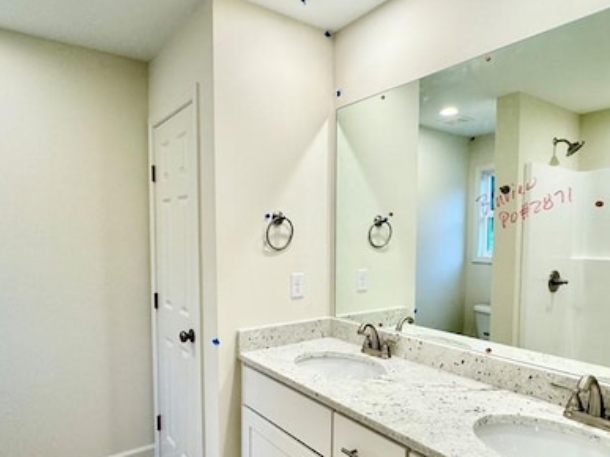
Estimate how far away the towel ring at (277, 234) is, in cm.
196.3
